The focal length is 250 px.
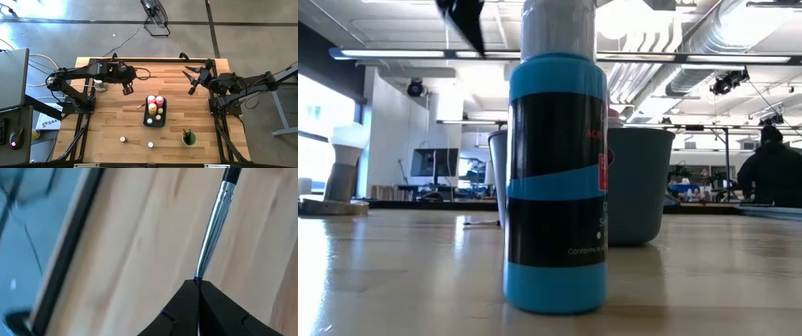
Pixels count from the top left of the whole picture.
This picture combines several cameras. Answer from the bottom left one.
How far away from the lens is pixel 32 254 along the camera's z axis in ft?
5.273

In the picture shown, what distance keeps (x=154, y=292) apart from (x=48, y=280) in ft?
0.601

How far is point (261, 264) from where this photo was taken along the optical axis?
320 mm

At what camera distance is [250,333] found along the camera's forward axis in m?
0.061

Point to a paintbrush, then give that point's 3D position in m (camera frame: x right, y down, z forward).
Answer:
[223, 198], at (0.030, -0.021, 0.097)

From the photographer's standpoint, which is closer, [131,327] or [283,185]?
[283,185]

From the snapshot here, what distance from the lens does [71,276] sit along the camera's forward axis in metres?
0.435

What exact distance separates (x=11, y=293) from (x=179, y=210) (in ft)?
5.159

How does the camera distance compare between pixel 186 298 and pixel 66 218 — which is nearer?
pixel 186 298

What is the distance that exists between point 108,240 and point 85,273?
0.219ft

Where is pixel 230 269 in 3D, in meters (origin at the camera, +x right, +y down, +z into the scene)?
(0.111, 0.024, 0.335)

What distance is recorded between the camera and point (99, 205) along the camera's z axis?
43.2 centimetres

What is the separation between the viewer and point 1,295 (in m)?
1.666

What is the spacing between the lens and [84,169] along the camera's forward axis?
438 millimetres

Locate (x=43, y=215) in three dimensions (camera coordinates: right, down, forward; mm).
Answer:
(-646, -227, 1617)

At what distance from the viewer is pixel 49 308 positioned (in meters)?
0.433

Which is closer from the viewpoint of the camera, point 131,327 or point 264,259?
point 264,259

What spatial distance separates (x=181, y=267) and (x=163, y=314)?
29.1cm
